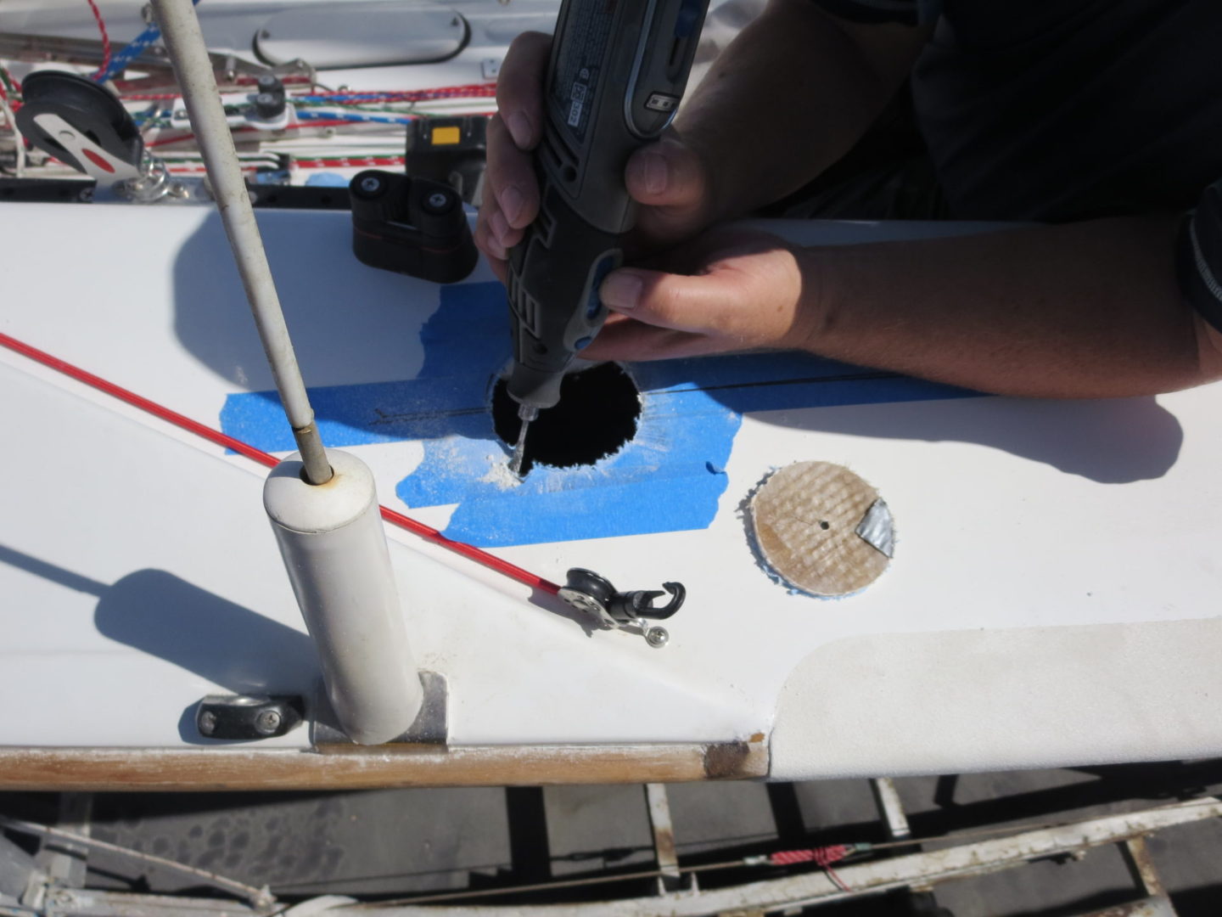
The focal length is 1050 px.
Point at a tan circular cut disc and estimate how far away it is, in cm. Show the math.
Pixel: (816, 528)
Edge pixels: (777, 471), (857, 589)
Size in the image = √((857 − 777)² + (589 − 471)²) = 143 px
Real size ≈ 9.0 cm
Depth = focal length × real size / size in the image = 1050 × 9.0 / 143 = 66.1 cm
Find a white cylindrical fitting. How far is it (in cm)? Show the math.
Pixel: (346, 593)
Edge pixels: (297, 453), (388, 739)
Size in the image = √((388 − 297)² + (739 − 453)²) = 300 px
Real size ≈ 13.1 cm
Depth = focal length × real size / size in the image = 1050 × 13.1 / 300 = 45.9 cm
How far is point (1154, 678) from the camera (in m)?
0.64
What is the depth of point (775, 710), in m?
0.61
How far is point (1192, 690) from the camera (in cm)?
63.5
